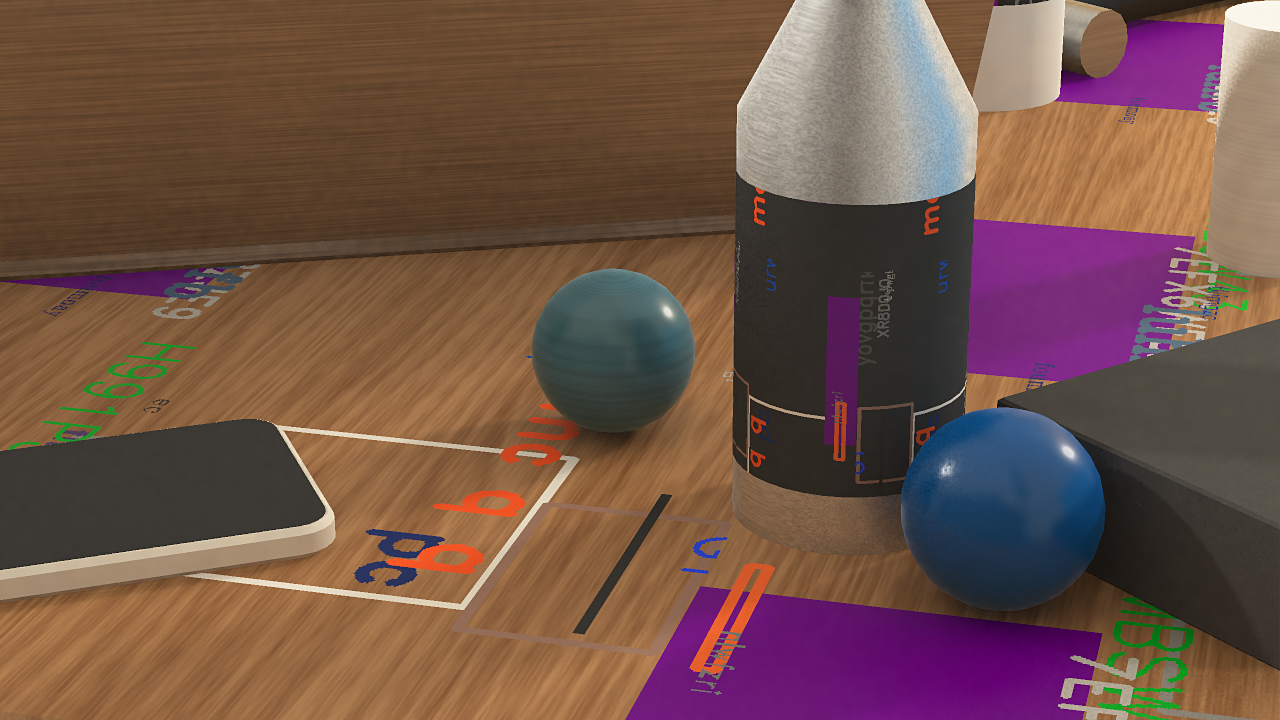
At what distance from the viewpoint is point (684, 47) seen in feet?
2.591

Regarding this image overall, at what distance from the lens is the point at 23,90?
0.757 m

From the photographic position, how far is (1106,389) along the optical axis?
63.5cm

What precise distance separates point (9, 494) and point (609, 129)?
0.244 metres

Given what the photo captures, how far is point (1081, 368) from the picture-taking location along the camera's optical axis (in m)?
0.739

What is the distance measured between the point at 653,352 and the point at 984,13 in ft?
0.630

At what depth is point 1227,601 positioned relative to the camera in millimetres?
580

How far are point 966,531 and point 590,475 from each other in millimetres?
127

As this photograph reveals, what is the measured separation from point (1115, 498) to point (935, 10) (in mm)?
238

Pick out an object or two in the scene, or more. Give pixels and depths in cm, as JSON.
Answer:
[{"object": "ball", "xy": [1002, 509], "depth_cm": 57.3}]

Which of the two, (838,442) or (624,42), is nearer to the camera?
(838,442)

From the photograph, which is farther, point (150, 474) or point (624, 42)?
point (624, 42)

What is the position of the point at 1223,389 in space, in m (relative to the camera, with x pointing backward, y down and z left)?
(-0.634, 0.007, -0.140)

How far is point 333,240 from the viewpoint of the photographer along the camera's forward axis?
2.698 ft

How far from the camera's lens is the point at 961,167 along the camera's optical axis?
23.78 inches

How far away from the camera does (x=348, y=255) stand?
0.826m

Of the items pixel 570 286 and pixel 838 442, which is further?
pixel 570 286

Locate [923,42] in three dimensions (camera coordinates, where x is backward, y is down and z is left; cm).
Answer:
(-59.8, -7.2, -6.4)
